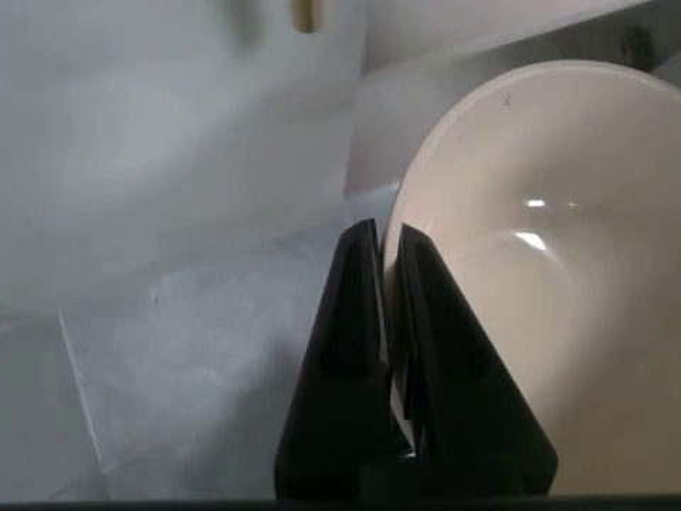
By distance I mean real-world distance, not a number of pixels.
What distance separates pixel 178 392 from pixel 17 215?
1.452 feet

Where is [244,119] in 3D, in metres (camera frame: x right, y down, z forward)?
(-0.056, -0.080, 0.274)

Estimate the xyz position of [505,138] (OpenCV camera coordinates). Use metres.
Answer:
(0.054, -0.039, 0.151)

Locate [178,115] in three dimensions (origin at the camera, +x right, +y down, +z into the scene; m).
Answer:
(-0.083, -0.072, 0.240)

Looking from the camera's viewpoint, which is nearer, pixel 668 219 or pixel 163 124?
pixel 668 219

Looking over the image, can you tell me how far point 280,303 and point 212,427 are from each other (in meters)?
0.20

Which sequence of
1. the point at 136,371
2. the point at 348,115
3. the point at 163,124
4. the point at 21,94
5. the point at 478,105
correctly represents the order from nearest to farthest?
the point at 478,105
the point at 21,94
the point at 163,124
the point at 348,115
the point at 136,371

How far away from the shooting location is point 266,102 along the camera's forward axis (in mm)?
263

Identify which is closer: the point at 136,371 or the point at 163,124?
the point at 163,124

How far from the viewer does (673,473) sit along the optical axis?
13.8 cm

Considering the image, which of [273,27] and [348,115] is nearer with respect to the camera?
[273,27]

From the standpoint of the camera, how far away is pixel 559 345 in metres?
0.17

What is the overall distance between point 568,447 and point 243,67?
0.21m

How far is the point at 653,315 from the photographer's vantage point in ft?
0.55

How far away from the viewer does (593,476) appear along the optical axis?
0.14 m

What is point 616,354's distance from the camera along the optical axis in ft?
0.55

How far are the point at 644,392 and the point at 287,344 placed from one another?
1.836ft

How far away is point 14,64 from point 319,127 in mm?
191

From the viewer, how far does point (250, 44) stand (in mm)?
207

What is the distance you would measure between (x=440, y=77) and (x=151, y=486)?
2.267 feet

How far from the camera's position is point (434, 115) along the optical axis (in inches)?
23.96

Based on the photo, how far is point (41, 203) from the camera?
0.28 m

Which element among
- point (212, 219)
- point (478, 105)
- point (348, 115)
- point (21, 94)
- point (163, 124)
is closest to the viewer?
point (478, 105)
